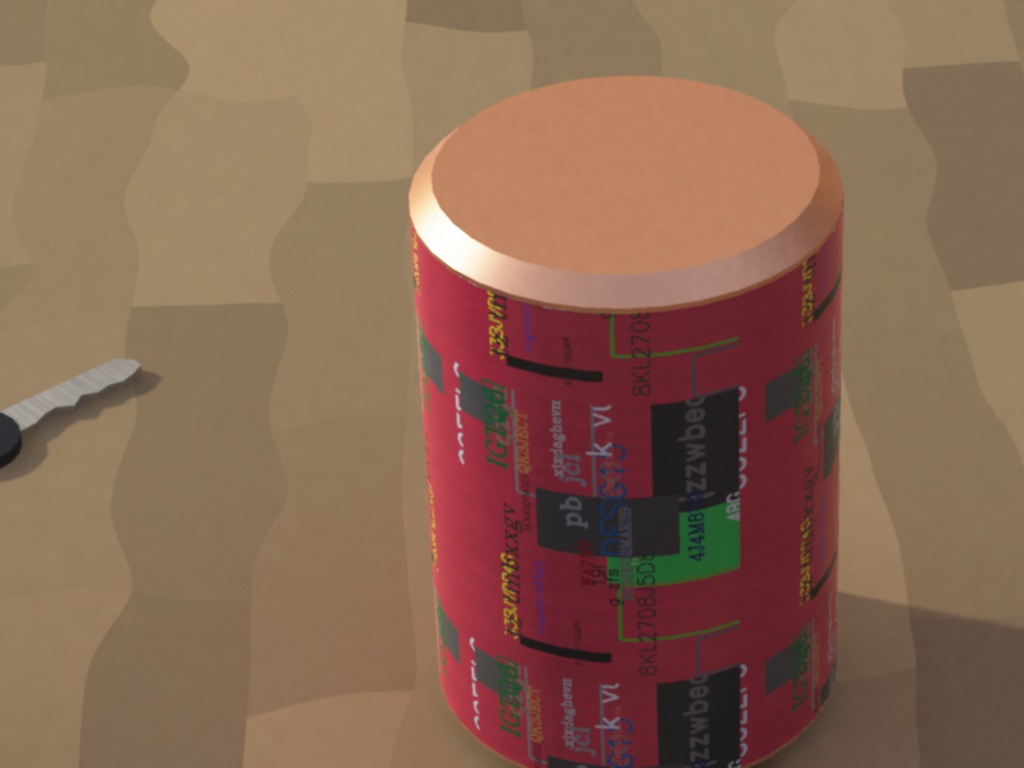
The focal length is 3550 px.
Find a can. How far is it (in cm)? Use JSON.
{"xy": [632, 422], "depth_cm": 58.6}
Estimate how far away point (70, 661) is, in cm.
67.4
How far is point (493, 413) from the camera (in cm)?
59.5
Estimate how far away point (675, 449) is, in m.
0.590
